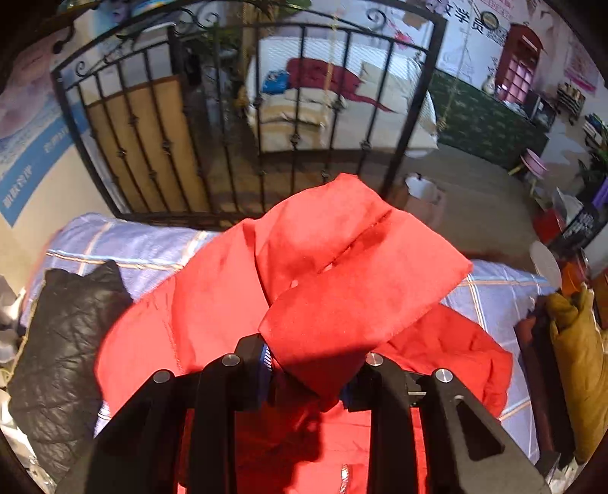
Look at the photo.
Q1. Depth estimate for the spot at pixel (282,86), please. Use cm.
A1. 118

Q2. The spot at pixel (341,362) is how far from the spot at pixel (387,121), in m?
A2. 1.47

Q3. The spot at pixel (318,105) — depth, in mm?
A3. 1135

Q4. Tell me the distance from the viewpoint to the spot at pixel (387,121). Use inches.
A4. 46

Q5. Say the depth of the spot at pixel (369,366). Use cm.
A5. 7

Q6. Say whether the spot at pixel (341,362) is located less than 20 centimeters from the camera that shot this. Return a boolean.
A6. true

